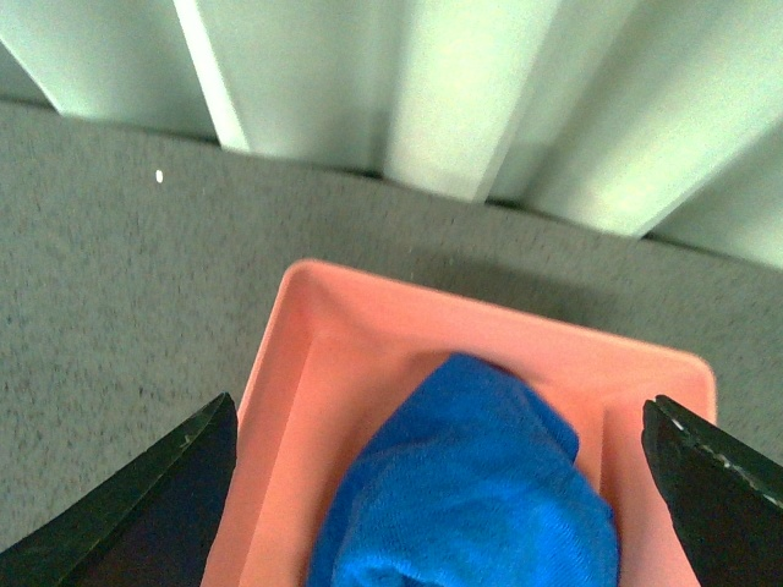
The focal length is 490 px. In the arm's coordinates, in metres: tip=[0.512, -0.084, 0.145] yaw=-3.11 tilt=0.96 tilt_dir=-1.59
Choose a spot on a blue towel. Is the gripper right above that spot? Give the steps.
Blue towel: at (471, 491)
Where the gripper would land: (377, 478)
Gap right in the picture ≈ 0.048 m
Gap up in the picture ≈ -0.006 m
Picture right, in the arm's axes = (cos(yaw), sin(yaw)) = (cos(-3.11), sin(-3.11)) = (-1.000, -0.032)
Picture up, in the arm's axes = (-sin(yaw), cos(yaw)) = (0.032, -1.000)
Move = gap right · picture right + gap up · picture up = 0.048 · (-1.000, -0.032) + (-0.006) · (0.032, -1.000) = (-0.048, 0.004) m
New position = tip + move = (0.512, -0.084) + (-0.048, 0.004) = (0.464, -0.080) m
Distance to move = √((-0.048)² + 0.004²) = 0.048 m
Lined up (within 0.02 m)? 0.048 ≥ 0.02, so no
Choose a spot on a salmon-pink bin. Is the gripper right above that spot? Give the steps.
Salmon-pink bin: at (307, 355)
Where the gripper would land: (377, 478)
Gap right in the picture ≈ -0.049 m
Gap up in the picture ≈ 0.088 m
Picture right, in the arm's axes = (cos(yaw), sin(yaw)) = (cos(-3.11), sin(-3.11)) = (-1.000, -0.032)
Picture up, in the arm's axes = (-sin(yaw), cos(yaw)) = (0.032, -1.000)
Move = gap right · picture right + gap up · picture up = -0.049 · (-1.000, -0.032) + 0.088 · (0.032, -1.000) = (0.052, -0.086) m
New position = tip + move = (0.512, -0.084) + (0.052, -0.086) = (0.564, -0.170) m
Distance to move = √(0.052² + (-0.086)²) = 0.100 m
Lined up (within 0.02 m)? 0.100 ≥ 0.02, so no
